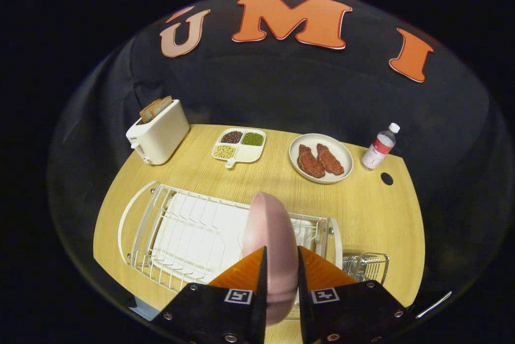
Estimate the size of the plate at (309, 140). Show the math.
True size ≈ 19.4 cm
Opposite edges: (289, 148), (352, 169)
Size in pixels = sqrt((352 - 289)^2 + (169 - 148)^2) = 66 px
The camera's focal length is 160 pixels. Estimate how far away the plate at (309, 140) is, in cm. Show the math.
Depth = focal length * true size / size in pixels = 160 * 19.4 / 66 = 47.0 cm
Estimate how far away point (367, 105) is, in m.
0.41
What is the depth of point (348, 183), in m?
0.41
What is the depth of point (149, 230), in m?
0.28
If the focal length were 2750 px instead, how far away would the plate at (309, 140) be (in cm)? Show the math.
Depth = focal length * true size / size in pixels = 2750 * 19.4 / 66 = 808.3 cm
